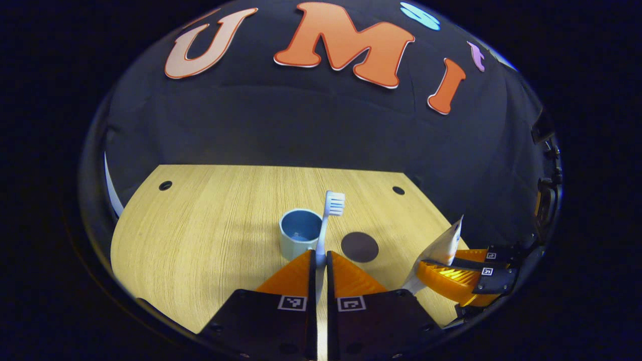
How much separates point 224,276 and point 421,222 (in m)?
0.544

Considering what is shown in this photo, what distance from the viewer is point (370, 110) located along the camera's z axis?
0.448 m

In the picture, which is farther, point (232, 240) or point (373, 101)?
point (373, 101)

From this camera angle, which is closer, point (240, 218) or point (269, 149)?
point (240, 218)

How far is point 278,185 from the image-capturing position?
48.0cm

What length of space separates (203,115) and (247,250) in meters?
0.445

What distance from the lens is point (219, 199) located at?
0.379 meters

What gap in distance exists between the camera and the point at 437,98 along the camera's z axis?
42.7cm

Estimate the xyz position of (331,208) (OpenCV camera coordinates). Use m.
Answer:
(0.009, 0.029, 0.140)

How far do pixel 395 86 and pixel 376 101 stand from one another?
9.8cm

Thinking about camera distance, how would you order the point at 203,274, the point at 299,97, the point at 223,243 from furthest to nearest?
1. the point at 299,97
2. the point at 223,243
3. the point at 203,274

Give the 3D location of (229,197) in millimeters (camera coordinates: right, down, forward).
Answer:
(-254, 54, 395)

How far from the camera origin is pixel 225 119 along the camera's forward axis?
1.266ft

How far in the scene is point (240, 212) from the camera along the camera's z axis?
1.182 feet

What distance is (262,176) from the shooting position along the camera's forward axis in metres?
0.503

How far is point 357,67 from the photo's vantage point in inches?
13.68

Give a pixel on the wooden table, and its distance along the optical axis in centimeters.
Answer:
(210, 236), 27.5 centimeters

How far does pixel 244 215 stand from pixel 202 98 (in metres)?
0.408
